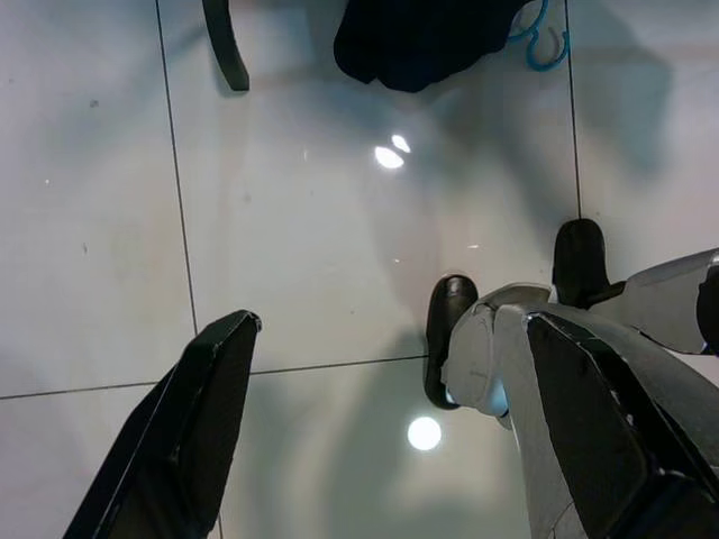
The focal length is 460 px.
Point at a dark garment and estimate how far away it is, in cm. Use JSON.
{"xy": [408, 44], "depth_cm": 51.7}
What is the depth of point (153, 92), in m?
0.555
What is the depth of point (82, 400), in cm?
59.1
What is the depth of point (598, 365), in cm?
8.1
